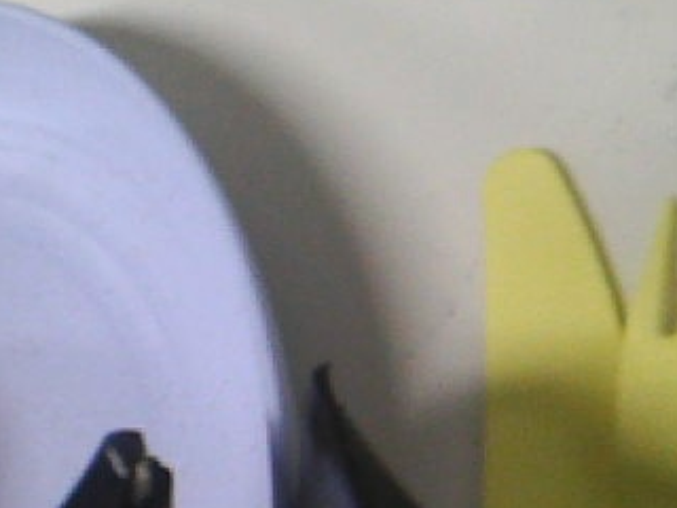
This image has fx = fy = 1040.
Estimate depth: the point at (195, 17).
20.5 cm
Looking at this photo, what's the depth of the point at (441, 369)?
15.6 cm
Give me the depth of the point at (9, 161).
20.8 cm
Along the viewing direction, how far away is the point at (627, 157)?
15.3 cm
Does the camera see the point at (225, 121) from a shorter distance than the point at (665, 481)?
no
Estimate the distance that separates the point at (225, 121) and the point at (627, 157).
7.3 cm
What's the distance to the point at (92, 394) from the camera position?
18.2 cm
